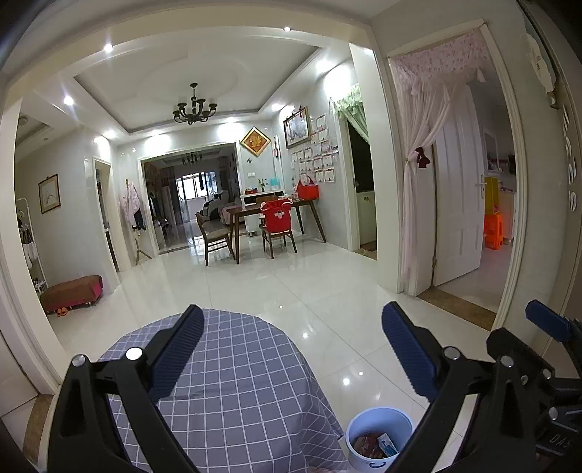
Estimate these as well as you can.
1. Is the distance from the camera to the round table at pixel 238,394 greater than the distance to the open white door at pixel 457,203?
No
